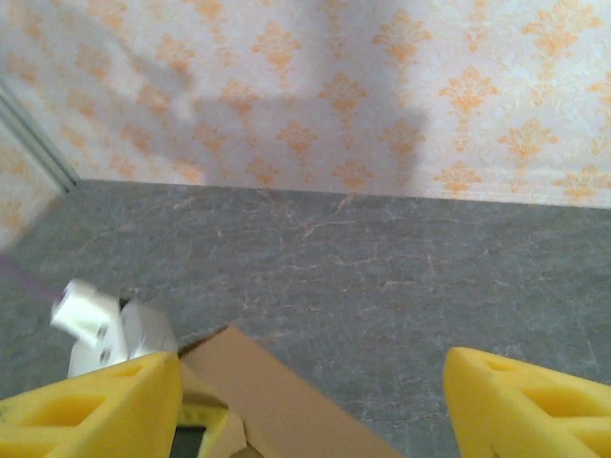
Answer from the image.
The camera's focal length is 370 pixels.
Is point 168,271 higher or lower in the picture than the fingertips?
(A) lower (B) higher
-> B
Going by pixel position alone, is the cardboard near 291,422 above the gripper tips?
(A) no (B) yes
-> A
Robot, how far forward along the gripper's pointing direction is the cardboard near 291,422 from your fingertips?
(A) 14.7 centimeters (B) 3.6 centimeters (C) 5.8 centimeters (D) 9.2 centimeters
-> C
